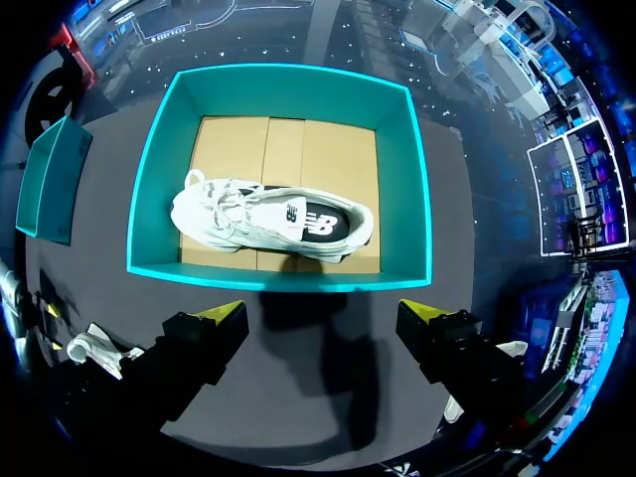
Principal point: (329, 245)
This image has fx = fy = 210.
Prompt: Relative to the camera, what is the 3D location of the shoe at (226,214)? Give three values in cm along the axes x right, y down, z forward.
Response: (-11.8, -1.9, 23.9)

Prompt: What would the coordinates of the teal shoebox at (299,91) be in the camera's reference frame (x right, y down, z forward), in cm?
Response: (-3.7, -22.2, 28.7)

